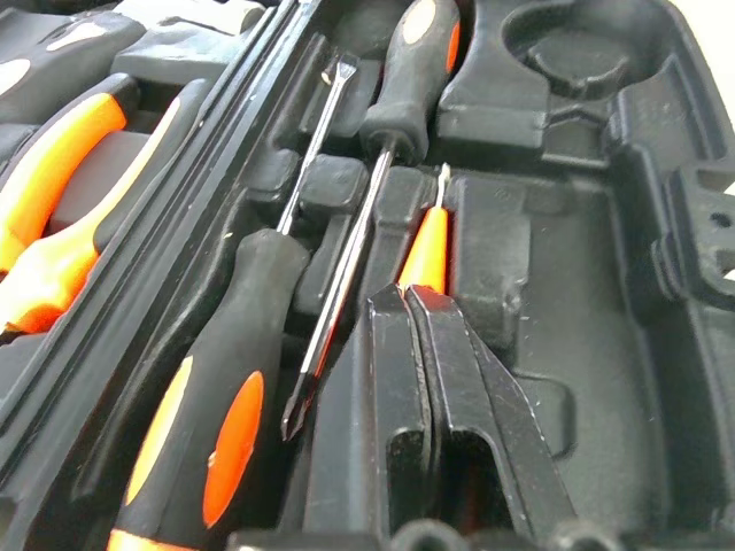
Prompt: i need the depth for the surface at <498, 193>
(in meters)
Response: 0.125 m.

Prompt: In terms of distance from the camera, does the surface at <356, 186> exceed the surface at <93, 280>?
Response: Yes.

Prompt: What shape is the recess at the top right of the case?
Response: Rounded, almost circular

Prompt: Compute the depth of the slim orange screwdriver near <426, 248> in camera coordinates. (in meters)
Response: 0.118 m.

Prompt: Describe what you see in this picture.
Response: An open black plastic tool case is seen from close up, with hand tools resting in its molded compartments. There are screwdrivers with black and orange handles, and orange and black handles of other tools on the left. A dark gripper reaches in from the bottom toward a small orange tool.

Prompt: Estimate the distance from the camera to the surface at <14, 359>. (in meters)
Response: 0.101 m.

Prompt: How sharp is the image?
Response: It is somewhat soft and grainy, with fine detail smeared.

